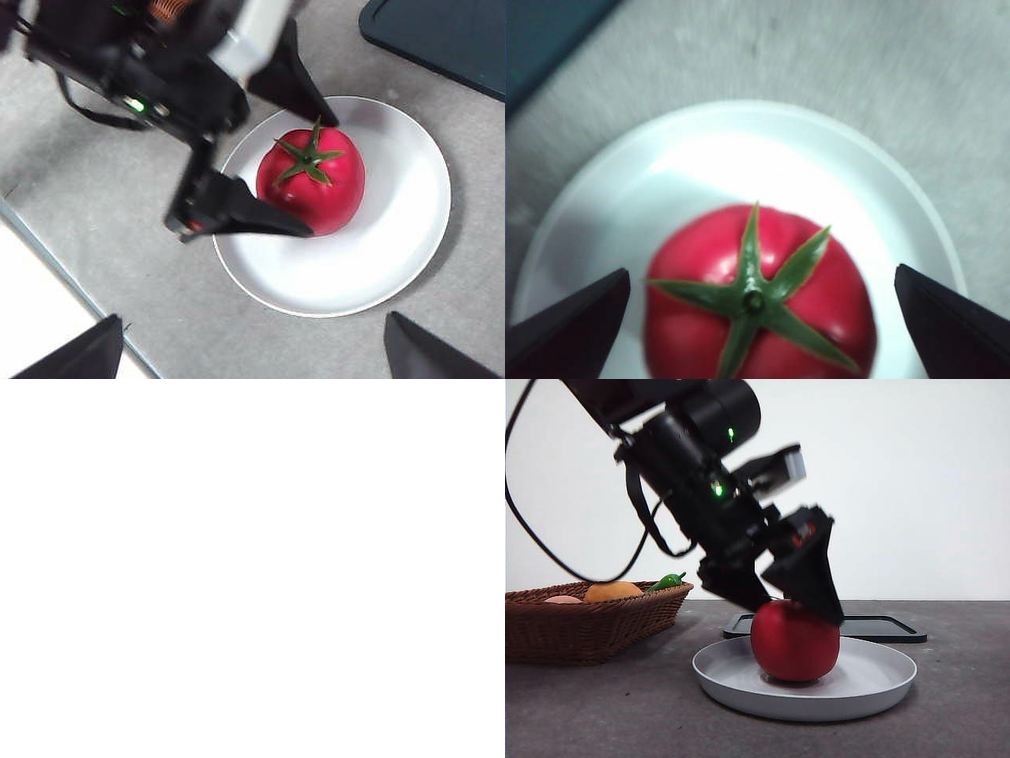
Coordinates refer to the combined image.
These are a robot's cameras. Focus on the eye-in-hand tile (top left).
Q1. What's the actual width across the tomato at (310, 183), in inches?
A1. around 2.9in

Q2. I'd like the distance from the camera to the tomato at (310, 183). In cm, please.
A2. around 32.4cm

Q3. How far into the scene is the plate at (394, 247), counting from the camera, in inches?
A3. around 13.8in

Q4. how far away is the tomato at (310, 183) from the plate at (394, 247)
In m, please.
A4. around 0.083m

